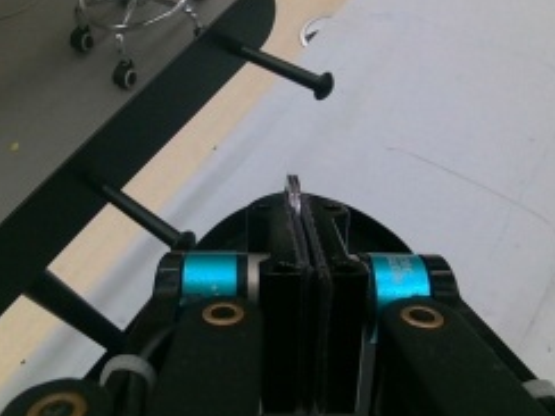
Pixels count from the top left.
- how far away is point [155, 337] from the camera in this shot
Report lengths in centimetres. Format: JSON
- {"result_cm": 7.5}
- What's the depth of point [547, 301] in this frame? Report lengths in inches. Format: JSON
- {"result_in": 12.0}
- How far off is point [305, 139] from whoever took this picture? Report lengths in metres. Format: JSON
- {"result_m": 0.378}
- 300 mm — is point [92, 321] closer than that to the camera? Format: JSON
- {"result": true}
